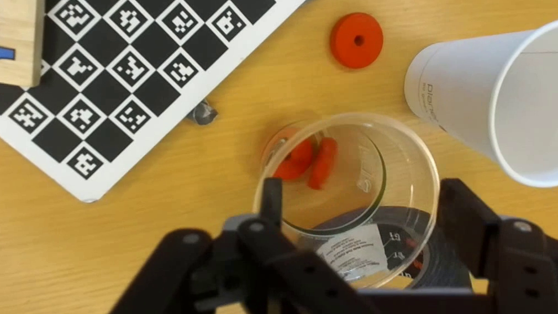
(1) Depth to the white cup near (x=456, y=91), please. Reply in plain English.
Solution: That's 22.6 cm.
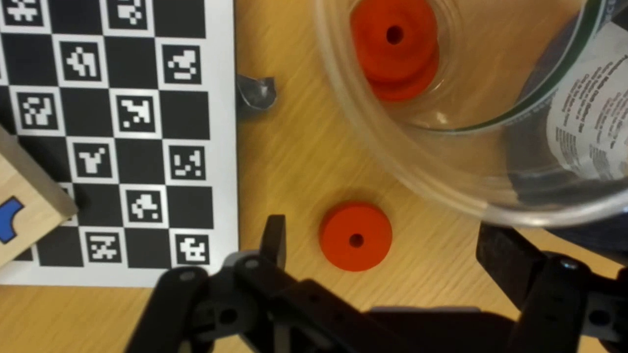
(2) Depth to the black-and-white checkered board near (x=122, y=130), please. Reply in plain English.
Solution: That's 15.0 cm.
